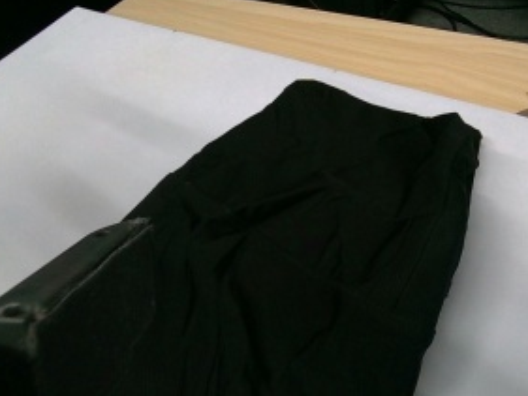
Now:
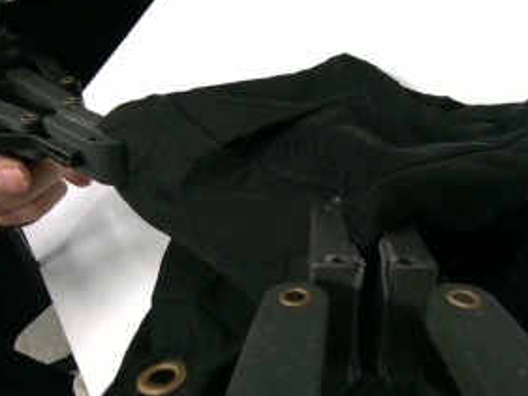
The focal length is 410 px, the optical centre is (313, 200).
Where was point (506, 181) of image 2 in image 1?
moved
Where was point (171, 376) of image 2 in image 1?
on the gripper
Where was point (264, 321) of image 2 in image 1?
on the gripper
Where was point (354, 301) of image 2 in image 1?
on the gripper
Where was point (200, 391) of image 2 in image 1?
on the gripper
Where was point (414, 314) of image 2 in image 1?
on the gripper
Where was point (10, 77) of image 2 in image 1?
out of view
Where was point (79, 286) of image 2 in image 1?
out of view
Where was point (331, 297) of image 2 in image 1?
on the gripper
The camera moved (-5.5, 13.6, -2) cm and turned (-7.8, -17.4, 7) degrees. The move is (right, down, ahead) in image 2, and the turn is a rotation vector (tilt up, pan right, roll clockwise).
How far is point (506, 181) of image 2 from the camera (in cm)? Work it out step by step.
In image 1: it moved, so can't triangulate
Depth by eye ≈ 10.6 cm
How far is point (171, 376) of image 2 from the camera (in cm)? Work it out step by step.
In image 1: it moves with the camera, so can't triangulate
Depth by eye ≈ 5.6 cm
